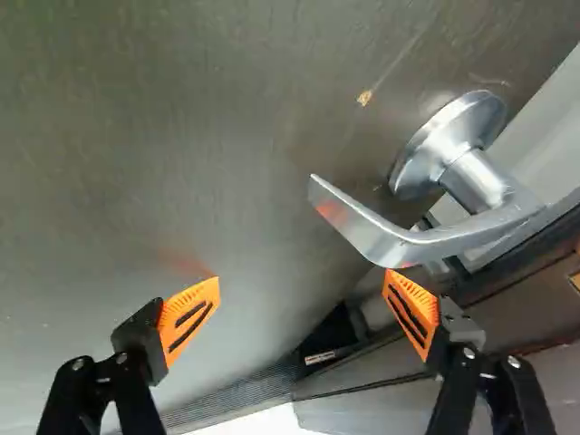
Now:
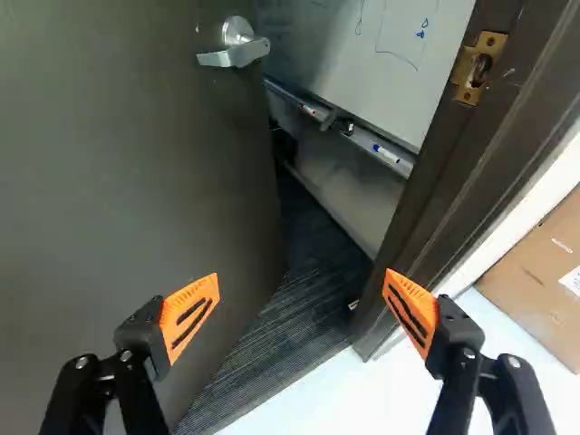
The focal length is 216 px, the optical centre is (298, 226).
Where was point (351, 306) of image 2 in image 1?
[307, 360]
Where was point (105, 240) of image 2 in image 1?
out of view
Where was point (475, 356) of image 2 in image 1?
on the gripper
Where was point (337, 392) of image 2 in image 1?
out of view
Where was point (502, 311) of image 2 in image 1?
hidden
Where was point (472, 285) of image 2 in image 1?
hidden
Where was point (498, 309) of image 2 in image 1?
hidden
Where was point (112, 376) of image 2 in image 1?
on the gripper
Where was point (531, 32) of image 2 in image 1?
out of view
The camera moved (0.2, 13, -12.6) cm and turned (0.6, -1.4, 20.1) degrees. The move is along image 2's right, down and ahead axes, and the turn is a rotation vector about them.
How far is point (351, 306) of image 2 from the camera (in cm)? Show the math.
Match in image 1: (307, 360)
Lens distortion: small
With the camera's turn undone = (307, 360) rotated by (-0.6, 1.4, -20.1) degrees = (359, 351)
Shift in y = 351 - 306 = 45 px
Pixels from centre = 351 - 226 = 125 px
Depth = (focal length * move down - pixels from centre * move ahead) / shift = (216 * 13 - 125 * (-12.6)) / 45 = (2808 - (-1575)) / 45 = 4383 / 45 = 97.4 cm
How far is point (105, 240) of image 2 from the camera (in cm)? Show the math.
Match in image 1: out of view, so can't triangulate
Depth by eye ~ 33.5 cm
